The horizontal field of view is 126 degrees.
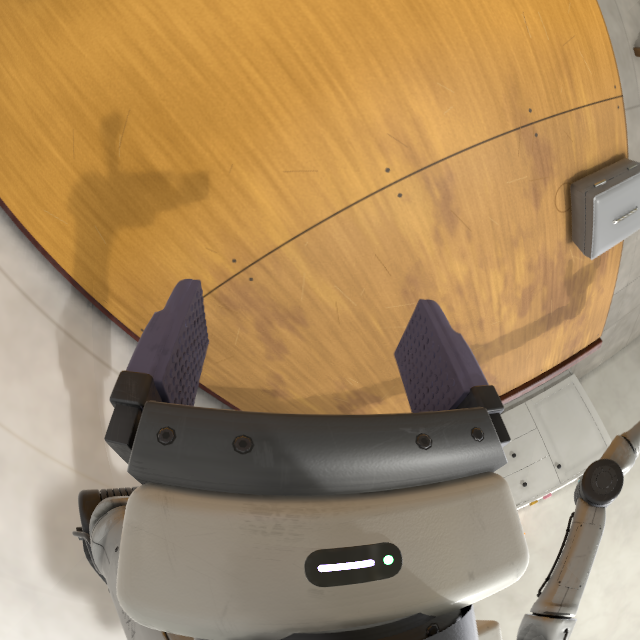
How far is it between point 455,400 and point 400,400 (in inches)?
31.70

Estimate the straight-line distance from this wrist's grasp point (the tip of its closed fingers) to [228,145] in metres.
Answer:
0.364

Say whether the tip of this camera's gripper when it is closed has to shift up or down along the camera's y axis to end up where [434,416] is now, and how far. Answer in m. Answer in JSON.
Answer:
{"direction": "down", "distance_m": 0.025}

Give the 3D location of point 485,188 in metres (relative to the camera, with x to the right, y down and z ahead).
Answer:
(0.292, -0.232, 0.418)

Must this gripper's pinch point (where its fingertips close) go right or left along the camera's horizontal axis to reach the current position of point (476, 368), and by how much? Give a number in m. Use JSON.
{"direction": "right", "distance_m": 0.063}

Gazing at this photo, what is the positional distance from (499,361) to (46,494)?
3.754 ft

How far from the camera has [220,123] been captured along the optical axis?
0.332m

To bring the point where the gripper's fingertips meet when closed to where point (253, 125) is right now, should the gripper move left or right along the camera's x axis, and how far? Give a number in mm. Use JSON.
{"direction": "left", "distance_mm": 90}

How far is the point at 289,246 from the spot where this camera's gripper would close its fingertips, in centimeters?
37.4

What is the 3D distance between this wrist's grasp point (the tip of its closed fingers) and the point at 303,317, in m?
0.459

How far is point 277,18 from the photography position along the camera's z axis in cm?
23.2

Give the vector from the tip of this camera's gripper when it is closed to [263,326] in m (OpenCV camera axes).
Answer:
(-0.113, 0.013, 0.467)

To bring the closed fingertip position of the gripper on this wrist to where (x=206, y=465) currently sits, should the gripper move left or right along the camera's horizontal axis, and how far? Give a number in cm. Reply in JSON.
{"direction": "left", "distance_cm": 1.9}

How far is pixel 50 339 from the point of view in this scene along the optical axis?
0.409 meters

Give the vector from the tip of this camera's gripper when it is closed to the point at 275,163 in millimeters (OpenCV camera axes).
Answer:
(-61, -232, 252)

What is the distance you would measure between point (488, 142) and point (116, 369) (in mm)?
869

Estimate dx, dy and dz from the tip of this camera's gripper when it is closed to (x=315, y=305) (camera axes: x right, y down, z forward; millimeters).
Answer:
(-4, -29, 439)

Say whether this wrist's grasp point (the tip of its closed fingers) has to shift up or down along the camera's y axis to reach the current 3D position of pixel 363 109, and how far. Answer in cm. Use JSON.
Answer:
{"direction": "up", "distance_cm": 30.1}

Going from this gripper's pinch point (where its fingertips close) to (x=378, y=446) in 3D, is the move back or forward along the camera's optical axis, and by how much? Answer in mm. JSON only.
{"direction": "back", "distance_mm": 69}

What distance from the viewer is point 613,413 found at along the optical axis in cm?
146.2
